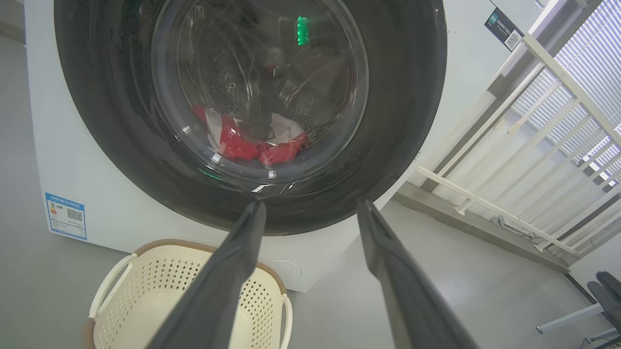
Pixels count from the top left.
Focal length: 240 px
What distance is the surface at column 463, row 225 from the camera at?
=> 1.62 m
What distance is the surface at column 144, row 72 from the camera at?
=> 0.31 m
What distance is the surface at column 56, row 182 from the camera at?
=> 0.39 m
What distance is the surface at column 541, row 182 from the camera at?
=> 1.56 m
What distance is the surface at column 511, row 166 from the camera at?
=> 1.48 m
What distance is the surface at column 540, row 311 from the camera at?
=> 1.28 m
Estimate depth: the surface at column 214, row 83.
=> 0.41 m
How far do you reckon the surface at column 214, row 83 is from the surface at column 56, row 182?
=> 0.33 m
